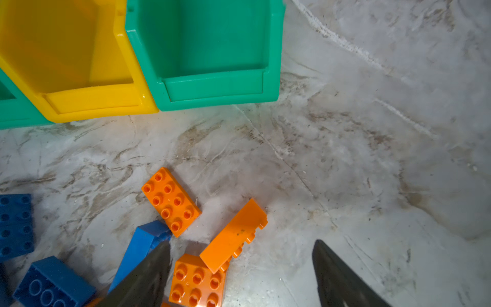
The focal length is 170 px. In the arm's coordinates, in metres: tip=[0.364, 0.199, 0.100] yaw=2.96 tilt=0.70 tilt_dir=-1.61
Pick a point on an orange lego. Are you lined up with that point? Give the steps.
Orange lego: at (237, 232)
Spot straight below the gripper: (250, 230)
Offset right in the image ≈ -0.011 m
Offset up in the image ≈ -0.002 m
Image right, in the arm's axes = (cos(yaw), sin(yaw)) = (cos(2.96), sin(2.96)) = (-0.984, 0.181)
Image up, in the arm's axes = (-sin(yaw), cos(yaw)) = (-0.181, -0.984)
Move = offset right × image right + offset up × image up = -0.011 × (-0.984, 0.181) + (-0.002) × (-0.181, -0.984) = (0.011, 0.000) m
New position = tip + move = (0.364, 0.199) + (0.011, 0.000) = (0.375, 0.199) m
Distance to move = √(0.011² + 0.000²) = 0.011 m
Lined up (within 0.02 m)? 0.011 < 0.02, so yes
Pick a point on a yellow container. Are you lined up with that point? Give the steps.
Yellow container: at (69, 60)
Spot straight below the gripper: (250, 230)
Offset right in the image ≈ -0.210 m
Offset up in the image ≈ 0.169 m
Image right, in the arm's axes = (cos(yaw), sin(yaw)) = (cos(2.96), sin(2.96)) = (-0.984, 0.181)
Image up, in the arm's axes = (-sin(yaw), cos(yaw)) = (-0.181, -0.984)
Move = offset right × image right + offset up × image up = -0.210 × (-0.984, 0.181) + 0.169 × (-0.181, -0.984) = (0.176, -0.204) m
New position = tip + move = (0.364, 0.199) + (0.176, -0.204) = (0.540, -0.005) m
Distance to move = √(0.176² + (-0.204)²) = 0.269 m
Lined up (within 0.02 m)? 0.269 ≥ 0.02, so no
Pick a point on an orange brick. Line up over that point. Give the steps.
Orange brick: at (166, 194)
Spot straight below the gripper: (250, 230)
Offset right in the image ≈ -0.090 m
Offset up in the image ≈ 0.028 m
Image right, in the arm's axes = (cos(yaw), sin(yaw)) = (cos(2.96), sin(2.96)) = (-0.984, 0.181)
Image up, in the arm's axes = (-sin(yaw), cos(yaw)) = (-0.181, -0.984)
Move = offset right × image right + offset up × image up = -0.090 × (-0.984, 0.181) + 0.028 × (-0.181, -0.984) = (0.083, -0.044) m
New position = tip + move = (0.364, 0.199) + (0.083, -0.044) = (0.447, 0.155) m
Distance to move = √(0.083² + (-0.044)²) = 0.094 m
Lined up to begin with (within 0.02 m)? 0.094 ≥ 0.02, so no
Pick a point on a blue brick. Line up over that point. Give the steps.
Blue brick: at (52, 286)
Spot straight below the gripper: (250, 230)
Offset right in the image ≈ -0.198 m
Offset up in the image ≈ -0.056 m
Image right, in the arm's axes = (cos(yaw), sin(yaw)) = (cos(2.96), sin(2.96)) = (-0.984, 0.181)
Image up, in the arm's axes = (-sin(yaw), cos(yaw)) = (-0.181, -0.984)
Move = offset right × image right + offset up × image up = -0.198 × (-0.984, 0.181) + (-0.056) × (-0.181, -0.984) = (0.205, 0.019) m
New position = tip + move = (0.364, 0.199) + (0.205, 0.019) = (0.569, 0.218) m
Distance to move = √(0.205² + 0.019²) = 0.206 m
Lined up to begin with (within 0.02 m)? 0.206 ≥ 0.02, so no
